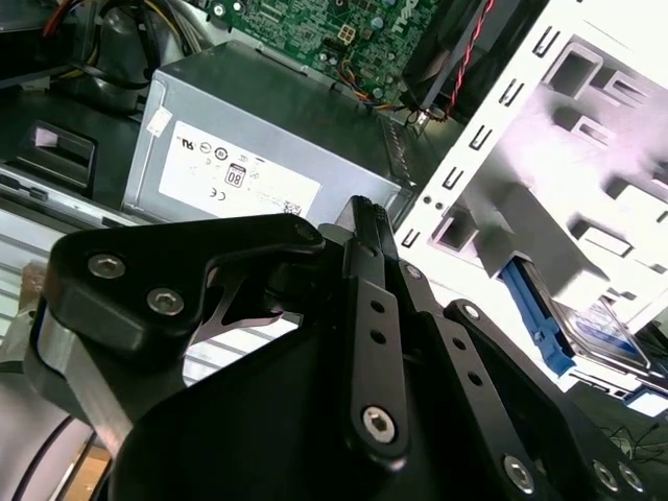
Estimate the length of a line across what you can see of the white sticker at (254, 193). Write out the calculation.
Real size ~ 7.7 cm
Endpoints: (167, 155), (305, 215)
Apparent size = sqrt((305 - 167)**2 + (215 - 155)**2) = 150 px
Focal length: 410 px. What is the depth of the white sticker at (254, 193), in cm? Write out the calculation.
Depth = focal length * real size / apparent size = 410 * 7.7 / 150 = 21.0 cm
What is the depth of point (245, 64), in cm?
27.2
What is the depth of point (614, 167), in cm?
36.0
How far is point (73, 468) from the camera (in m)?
0.440
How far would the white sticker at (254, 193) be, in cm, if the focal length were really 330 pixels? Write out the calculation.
Depth = focal length * real size / apparent size = 330 * 7.7 / 150 = 16.9 cm
